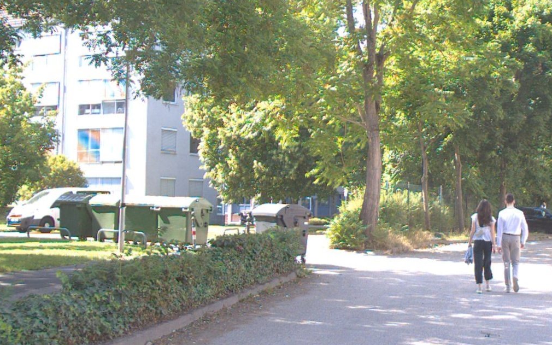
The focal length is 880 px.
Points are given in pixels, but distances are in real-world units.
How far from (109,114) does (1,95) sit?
1369cm

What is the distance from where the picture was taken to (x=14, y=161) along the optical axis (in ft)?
154

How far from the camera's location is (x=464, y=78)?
2638 centimetres

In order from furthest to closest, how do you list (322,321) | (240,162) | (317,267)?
1. (240,162)
2. (317,267)
3. (322,321)

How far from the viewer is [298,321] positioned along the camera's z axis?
11.4m

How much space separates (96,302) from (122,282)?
467 millimetres

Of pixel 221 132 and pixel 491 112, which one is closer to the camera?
pixel 491 112

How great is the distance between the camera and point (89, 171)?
59.8 m

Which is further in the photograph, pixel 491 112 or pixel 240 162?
pixel 240 162

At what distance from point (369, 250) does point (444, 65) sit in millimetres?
8750

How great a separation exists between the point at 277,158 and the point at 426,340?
32145mm

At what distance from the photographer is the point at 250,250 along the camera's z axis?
1407cm

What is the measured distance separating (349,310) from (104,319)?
4.97 meters

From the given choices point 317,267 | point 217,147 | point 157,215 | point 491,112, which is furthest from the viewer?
point 217,147

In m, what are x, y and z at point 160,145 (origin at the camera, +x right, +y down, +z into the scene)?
(-7.41, -1.69, 58.27)

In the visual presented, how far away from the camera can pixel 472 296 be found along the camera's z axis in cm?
1509

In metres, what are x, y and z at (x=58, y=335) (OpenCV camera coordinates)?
(-1.79, 1.28, 7.48)

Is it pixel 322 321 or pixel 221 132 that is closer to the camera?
pixel 322 321

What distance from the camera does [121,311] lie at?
29.1ft

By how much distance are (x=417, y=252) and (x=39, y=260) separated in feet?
40.8

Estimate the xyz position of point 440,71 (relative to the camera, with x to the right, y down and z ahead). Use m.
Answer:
(5.80, -3.39, 30.72)

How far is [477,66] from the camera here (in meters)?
26.6

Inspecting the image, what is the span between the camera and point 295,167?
41443mm
